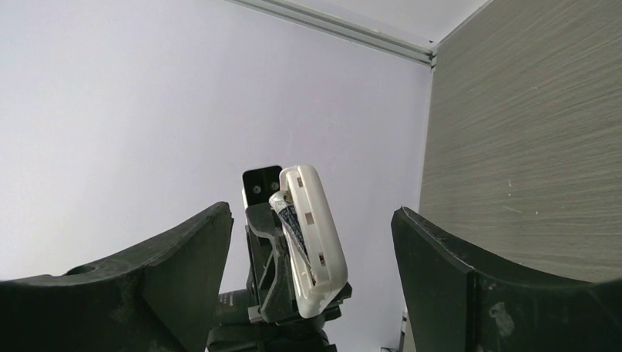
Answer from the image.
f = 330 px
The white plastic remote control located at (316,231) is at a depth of 0.126m.
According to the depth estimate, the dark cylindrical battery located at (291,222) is 0.140m from the camera.
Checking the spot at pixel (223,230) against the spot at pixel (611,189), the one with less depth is the spot at pixel (223,230).
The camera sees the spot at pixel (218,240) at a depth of 0.132m.
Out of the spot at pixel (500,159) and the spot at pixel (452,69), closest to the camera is the spot at pixel (500,159).
